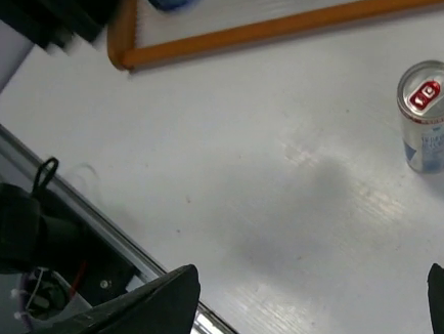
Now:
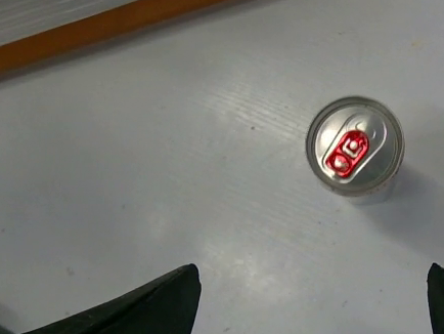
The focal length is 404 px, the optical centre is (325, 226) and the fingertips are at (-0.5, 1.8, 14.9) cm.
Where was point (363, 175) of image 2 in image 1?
[434, 109]
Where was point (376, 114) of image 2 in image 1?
out of view
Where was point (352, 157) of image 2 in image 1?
[427, 97]
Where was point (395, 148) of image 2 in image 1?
out of view
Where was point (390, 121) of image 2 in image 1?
out of view
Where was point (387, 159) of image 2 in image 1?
out of view
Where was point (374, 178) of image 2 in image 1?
[441, 111]
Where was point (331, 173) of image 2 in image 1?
[412, 107]
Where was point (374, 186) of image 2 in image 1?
[440, 116]
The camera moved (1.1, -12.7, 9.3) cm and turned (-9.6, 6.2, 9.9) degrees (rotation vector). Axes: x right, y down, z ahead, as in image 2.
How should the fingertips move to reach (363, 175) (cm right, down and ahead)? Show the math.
Same point in image 1: (434, 109)
Lens distortion: small
With the camera's turn undone = (434, 109) rotated by (9.6, -6.2, -9.9) degrees = (366, 20)
Parallax in y = 20 - 175 = -155 px
Pixels from centre = 20 - 226 = -206 px
Depth = (focal length * move down - pixels from centre * move ahead) / parallax = (404 * (-12.7) - (-206) * 9.3) / (-155) = (-5130.8 - (-1915.8)) / (-155) = -3215 / (-155) = 20.7 cm
Right of the camera = (x - centre x) * depth / focal length = (363 - 325) * 20.7 / 404 = 1.9 cm
Down from the camera = (y - centre y) * depth / focal length = (175 - 226) * 20.7 / 404 = -2.6 cm
From the fingertips = (right, down, depth) - fingertips = (1.9, -2.6, 20.7) - (-0.5, 1.8, 14.9) = (2.4, -4.4, 5.8) cm
Would closing now pinch that exact spot? no
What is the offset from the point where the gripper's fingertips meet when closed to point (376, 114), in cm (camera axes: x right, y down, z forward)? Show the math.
Same point in image 1: out of view, so can't triangulate
Depth by eye: about 20.4 cm
Right of the camera = (x - centre x) * depth / focal length = (376 - 325) * 20.4 / 404 = 2.6 cm
Down from the camera = (y - centre y) * depth / focal length = (114 - 226) * 20.4 / 404 = -5.7 cm
From the fingertips = (right, down, depth) - fingertips = (2.6, -5.7, 20.4) - (-0.5, 1.8, 14.9) = (3.1, -7.5, 5.5) cm
Would closing now pinch that exact spot? no
